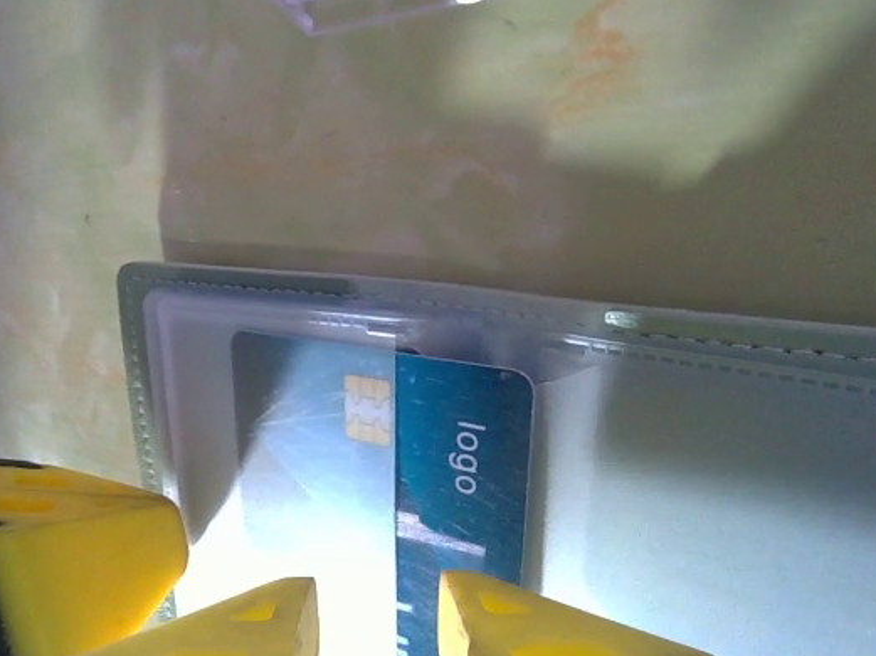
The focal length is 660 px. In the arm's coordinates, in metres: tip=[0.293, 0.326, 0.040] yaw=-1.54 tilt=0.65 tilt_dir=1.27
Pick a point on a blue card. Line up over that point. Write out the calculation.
Blue card: pixel (459, 433)
Where the gripper would land: (429, 561)
Gap right in the image ≈ 0.005 m
Gap up in the image ≈ 0.022 m
Image right, in the arm's axes = (cos(yaw), sin(yaw)) = (cos(-1.54), sin(-1.54)) = (0.031, -1.000)
Image up, in the arm's axes = (-sin(yaw), cos(yaw)) = (1.000, 0.031)
Move = gap right × image right + gap up × image up = 0.005 × (0.031, -1.000) + 0.022 × (1.000, 0.031) = (0.022, -0.004) m
Goal = tip + move = (0.293, 0.326) + (0.022, -0.004) = (0.315, 0.322) m
Length of the move = √(0.022² + (-0.004)²) = 0.022 m
Lined up before moving (within 0.02 m)? 0.022 ≥ 0.02, so no
